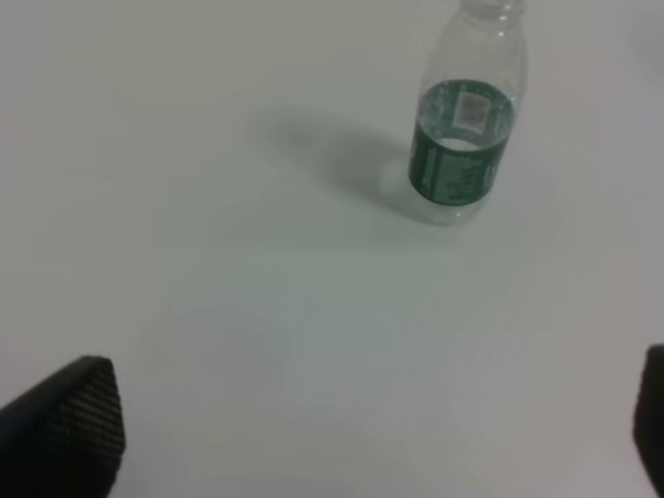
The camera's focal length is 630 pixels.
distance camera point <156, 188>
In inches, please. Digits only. 17.4
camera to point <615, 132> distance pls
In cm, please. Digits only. 49.6
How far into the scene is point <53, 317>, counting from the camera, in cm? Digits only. 37.5
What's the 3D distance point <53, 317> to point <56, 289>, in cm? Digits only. 2.1
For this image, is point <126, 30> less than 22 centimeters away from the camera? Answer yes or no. no
